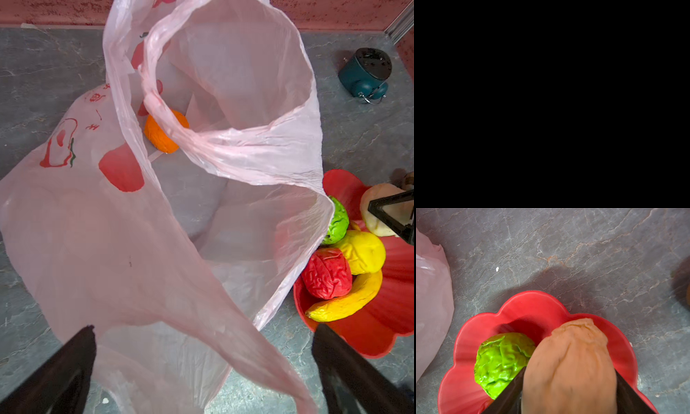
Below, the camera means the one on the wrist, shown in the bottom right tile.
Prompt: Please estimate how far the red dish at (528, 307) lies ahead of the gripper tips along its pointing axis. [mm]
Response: 65

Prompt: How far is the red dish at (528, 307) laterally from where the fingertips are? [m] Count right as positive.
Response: -0.04

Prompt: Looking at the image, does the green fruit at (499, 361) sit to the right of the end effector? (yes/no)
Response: no

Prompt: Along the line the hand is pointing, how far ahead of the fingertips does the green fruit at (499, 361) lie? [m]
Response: 0.02

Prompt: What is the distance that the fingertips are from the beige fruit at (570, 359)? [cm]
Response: 3

